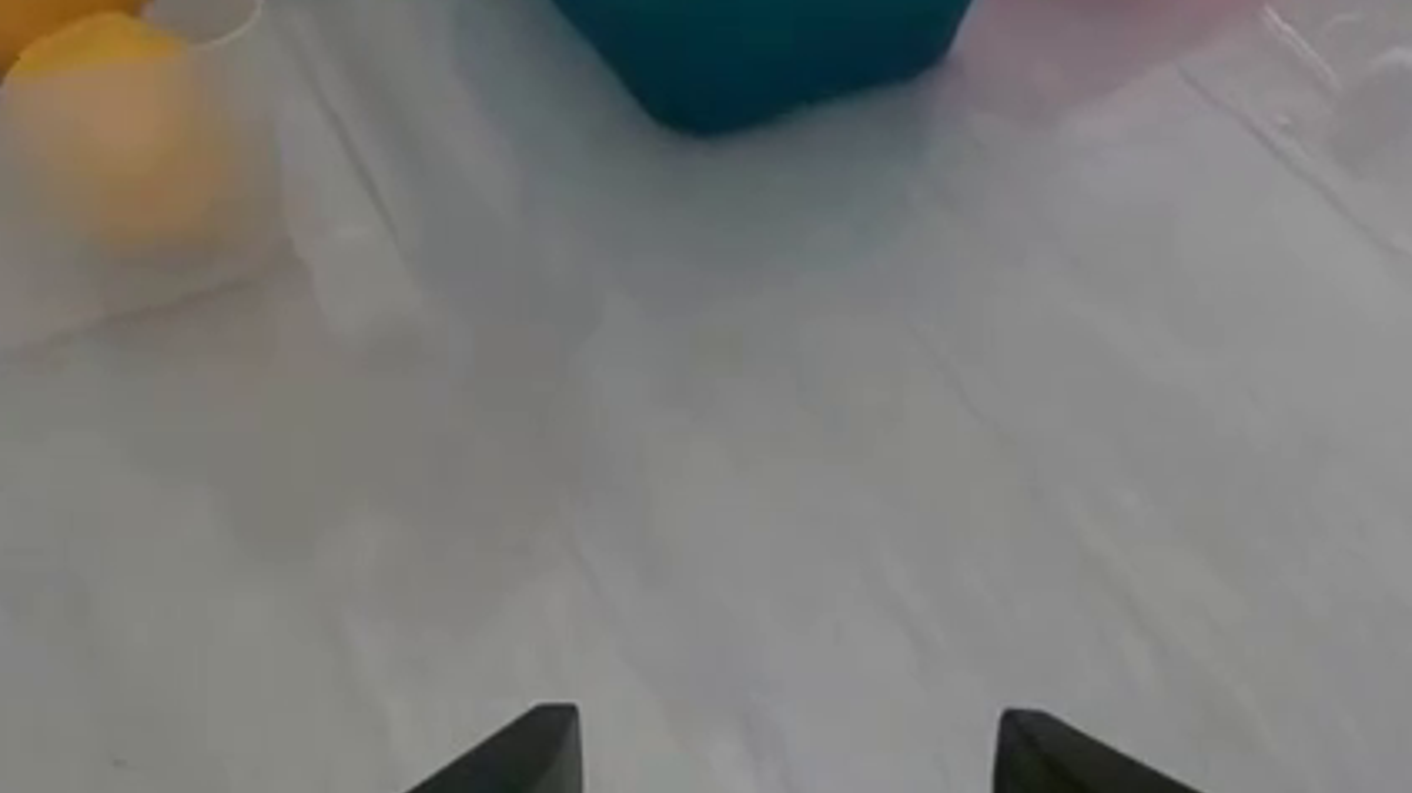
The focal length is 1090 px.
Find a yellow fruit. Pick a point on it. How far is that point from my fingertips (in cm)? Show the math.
Where the fingertips would meet: at (801, 742), depth ≈ 10.9 cm
Yellow fruit: at (122, 135), depth ≈ 24.0 cm
Forward = object depth - fingertip depth = 24.0 - 10.9 = 13.1 cm
Right of the fingertips ≈ -13.8 cm
Down from the fingertips ≈ -11.2 cm
Distance = √(forward² + right² + down²) = √(13.1² + (-13.8)² + (-11.2)²) = 22.1 cm
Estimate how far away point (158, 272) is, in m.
0.274
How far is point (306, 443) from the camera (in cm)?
25.7
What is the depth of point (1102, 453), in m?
0.274
